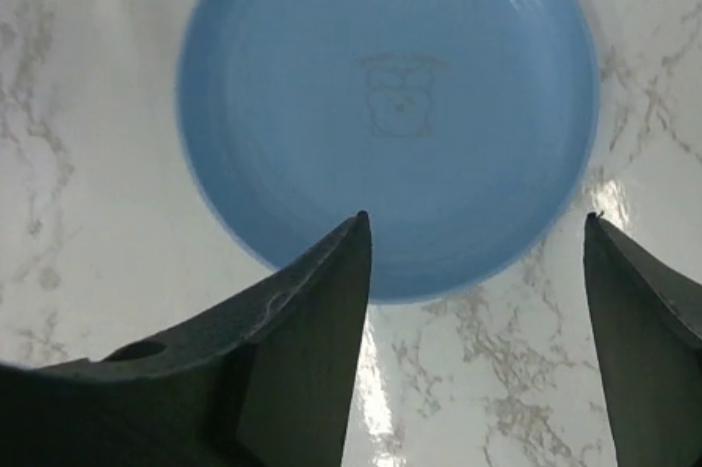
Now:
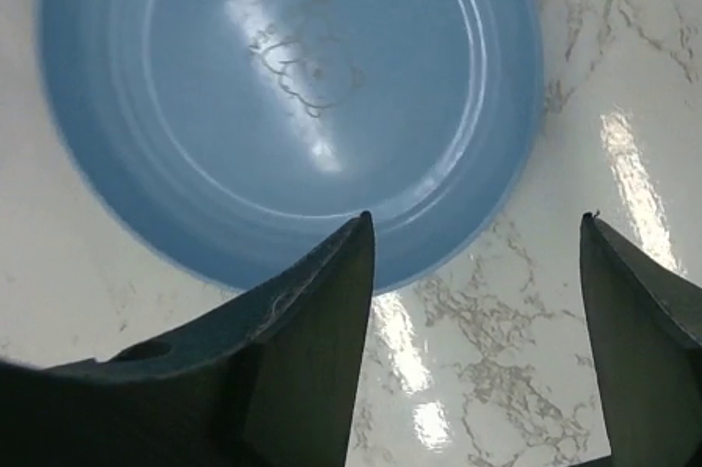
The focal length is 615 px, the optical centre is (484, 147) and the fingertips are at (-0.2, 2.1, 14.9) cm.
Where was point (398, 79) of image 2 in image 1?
[469, 130]
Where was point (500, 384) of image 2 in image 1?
[521, 420]
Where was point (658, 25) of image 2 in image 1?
[689, 132]
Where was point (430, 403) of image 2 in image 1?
[457, 430]
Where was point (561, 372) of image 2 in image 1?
[575, 415]
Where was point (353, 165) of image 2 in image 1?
[411, 191]
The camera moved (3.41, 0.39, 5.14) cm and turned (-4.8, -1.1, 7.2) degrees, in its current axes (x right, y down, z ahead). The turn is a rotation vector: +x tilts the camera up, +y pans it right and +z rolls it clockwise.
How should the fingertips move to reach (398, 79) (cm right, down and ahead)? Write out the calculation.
Match in image 1: (469, 130)
Lens distortion: small
With the camera's turn undone = (469, 130) rotated by (4.8, 1.1, -7.2) degrees = (475, 80)
Shift in x = 475 - 398 = 77 px
Pixels from centre = 475 - 484 = -9 px
Depth = (focal length · move right - pixels from centre · move ahead) / shift = (615 · 3.41 - (-9) · 5.14) / 77 = (2097.15 - (-46.26)) / 77 = 2143.41 / 77 = 27.8 cm
Right of the camera = (x - centre x) · depth / focal length = (398 - 484) · 27.8 / 615 = -3.9 cm
Down from the camera = (y - centre y) · depth / focal length = (79 - 147) · 27.8 / 615 = -3.1 cm
Offset = (right, down, depth) - fingertips = (-3.9, -3.1, 27.8) - (-0.2, 2.1, 14.9) = (-3.7, -5.2, 12.9) cm
Between the fingers? no
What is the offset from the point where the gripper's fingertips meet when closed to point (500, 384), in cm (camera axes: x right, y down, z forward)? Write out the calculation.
Match in image 1: (521, 420)
Lens distortion: small
With the camera's turn undone = (521, 420) rotated by (4.8, 1.1, -7.2) degrees = (561, 354)
Shift in x = 561 - 500 = 61 px
Pixels from centre = 561 - 484 = 77 px
Depth = (focal length · move right - pixels from centre · move ahead) / shift = (615 · 3.41 - 77 · 5.14) / 61 = (2097.15 - 395.78) / 61 = 1701.37 / 61 = 27.9 cm
Right of the camera = (x - centre x) · depth / focal length = (500 - 484) · 27.9 / 615 = 0.7 cm
Down from the camera = (y - centre y) · depth / focal length = (384 - 147) · 27.9 / 615 = 10.8 cm
Offset = (right, down, depth) - fingertips = (0.7, 10.8, 27.9) - (-0.2, 2.1, 14.9) = (0.9, 8.7, 13.0) cm
Between the fingers? no
